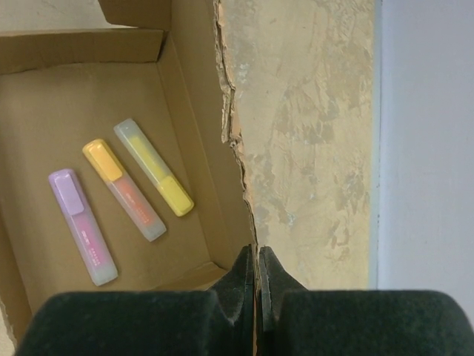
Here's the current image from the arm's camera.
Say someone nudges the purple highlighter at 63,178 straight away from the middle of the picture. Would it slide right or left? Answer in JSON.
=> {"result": "left"}
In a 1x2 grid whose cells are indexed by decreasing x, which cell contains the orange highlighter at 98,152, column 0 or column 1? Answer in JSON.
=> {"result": "column 1"}
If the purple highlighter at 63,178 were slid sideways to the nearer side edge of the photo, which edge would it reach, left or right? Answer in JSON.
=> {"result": "left"}
